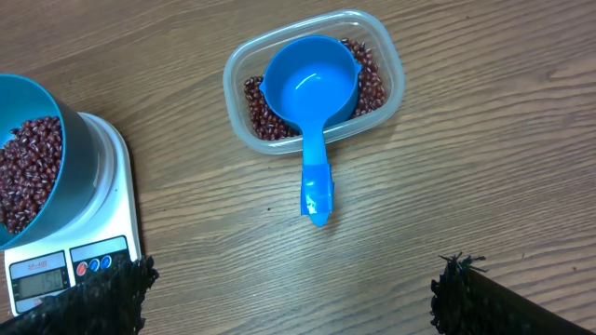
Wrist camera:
the handle seen at (315, 177) lateral offset relative to the gripper ... Right: 0.015 m
tool tip to the handle seen at (315, 177) along axis ... 0.148 m
jaw alignment to the scoop seen at (312, 84) ... Right: 0.016 m, up: 0.018 m
forward fingertip travel left to the scoop seen at (312, 84) ... 0.250 m
